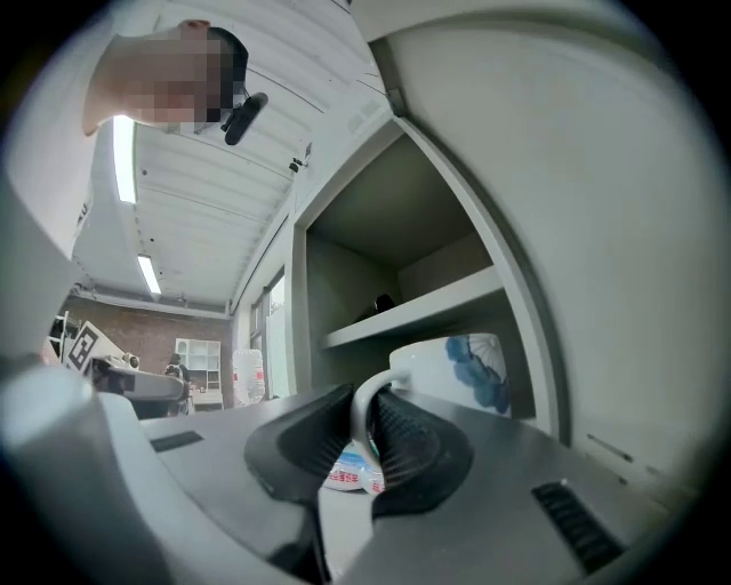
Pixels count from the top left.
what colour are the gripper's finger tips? black
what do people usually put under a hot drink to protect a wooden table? a coaster
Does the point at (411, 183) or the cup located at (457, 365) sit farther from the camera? the point at (411, 183)
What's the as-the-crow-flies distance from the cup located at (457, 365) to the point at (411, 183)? 11.6 inches
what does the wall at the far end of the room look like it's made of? brick
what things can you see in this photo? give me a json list ["mug", "gripper", "cabinet", "shelf", "person", "ceiling lights", "window"]
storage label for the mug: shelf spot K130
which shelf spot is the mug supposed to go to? the mug should go to shelf spot K130.
